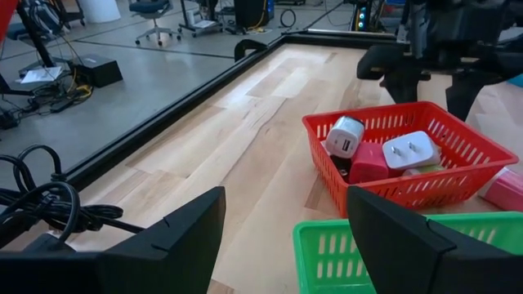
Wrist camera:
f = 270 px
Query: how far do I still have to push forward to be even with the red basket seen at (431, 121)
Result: About 0.187 metres, forward only.
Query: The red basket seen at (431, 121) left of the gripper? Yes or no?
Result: No.
